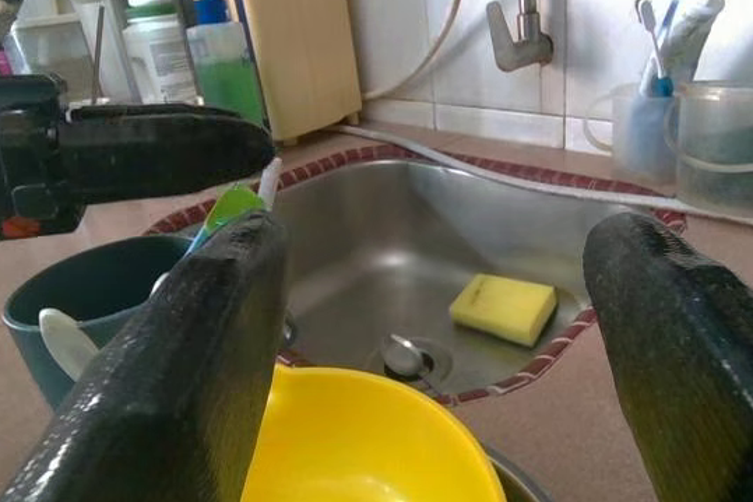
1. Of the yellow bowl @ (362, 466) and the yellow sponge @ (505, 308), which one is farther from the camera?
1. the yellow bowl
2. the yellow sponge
2. the yellow sponge
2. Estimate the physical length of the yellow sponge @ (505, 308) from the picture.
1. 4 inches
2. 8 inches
1. 4 inches
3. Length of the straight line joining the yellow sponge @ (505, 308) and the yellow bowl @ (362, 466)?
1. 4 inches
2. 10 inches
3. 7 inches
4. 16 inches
4. 16 inches
